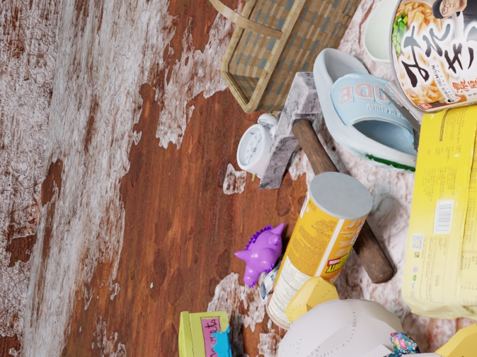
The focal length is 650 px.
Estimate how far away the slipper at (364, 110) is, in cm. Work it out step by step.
Edge pixels: (326, 48), (392, 168)
Physical size parallel to the image plane ≈ 16.6 cm
Apparent size = √((392 − 326)² + (168 − 48)²) = 137 px
Depth = focal length × physical size ÷ apparent size = 650 × 16.6 ÷ 137 = 78.8 cm
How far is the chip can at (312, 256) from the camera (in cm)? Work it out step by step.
Edge pixels: (350, 176), (280, 327)
Physical size parallel to the image plane ≈ 20.5 cm
Apparent size = √((350 − 280)² + (327 − 176)²) = 166 px
Depth = focal length × physical size ÷ apparent size = 650 × 20.5 ÷ 166 = 80.3 cm
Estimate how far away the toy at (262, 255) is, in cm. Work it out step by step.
Edge pixels: (284, 224), (249, 287)
Physical size parallel to the image plane ≈ 11.0 cm
Apparent size = √((284 − 249)² + (287 − 224)²) = 72 px
Depth = focal length × physical size ÷ apparent size = 650 × 11.0 ÷ 72 = 99.3 cm
